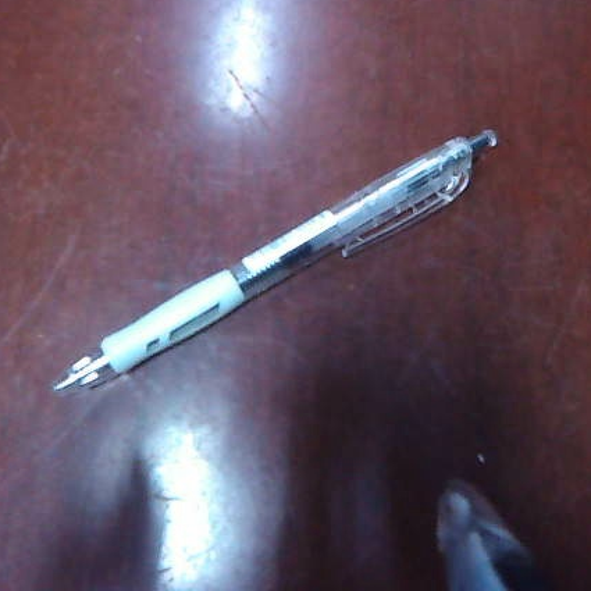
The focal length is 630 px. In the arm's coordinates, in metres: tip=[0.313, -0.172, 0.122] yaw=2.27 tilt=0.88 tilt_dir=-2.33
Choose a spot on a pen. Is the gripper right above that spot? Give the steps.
Pen: pixel (406, 195)
Where the gripper would land: (264, 507)
Error right in the image ≈ 0.040 m
Error up in the image ≈ 0.085 m
Image right, in the arm's axes = (cos(yaw), sin(yaw)) = (cos(2.27), sin(2.27)) = (-0.644, 0.765)
Image up, in the arm's axes = (-sin(yaw), cos(yaw)) = (-0.765, -0.644)
Move = error right · image right + error up · image up = 0.040 · (-0.644, 0.765) + 0.085 · (-0.765, -0.644) = (-0.091, -0.024) m
Goal = tip + move = (0.313, -0.172) + (-0.091, -0.024) = (0.222, -0.196) m
Length of the move = √((-0.091)² + (-0.024)²) = 0.094 m
Lined up (within 0.02 m)? 0.094 ≥ 0.02, so no
